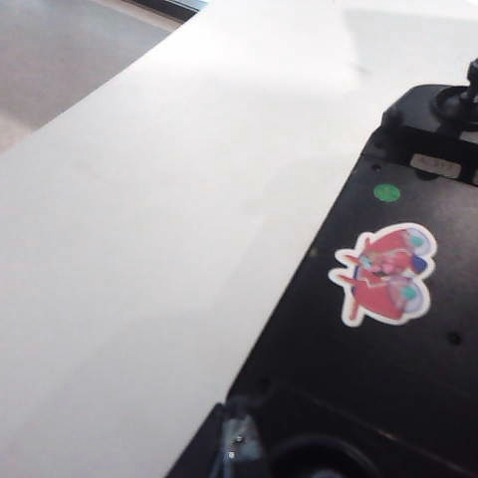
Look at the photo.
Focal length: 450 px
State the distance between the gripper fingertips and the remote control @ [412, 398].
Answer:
~2.4 in
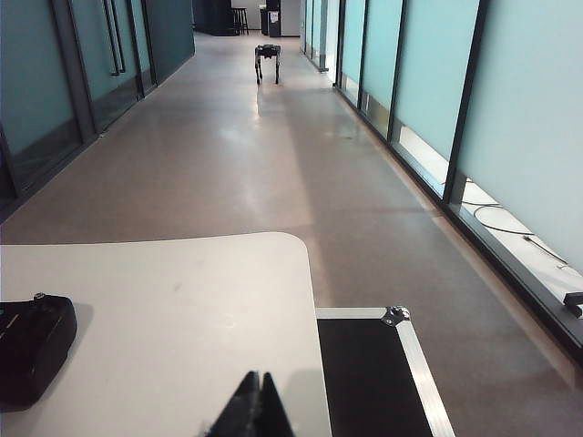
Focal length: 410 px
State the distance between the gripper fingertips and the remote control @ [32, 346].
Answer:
~13.5 in
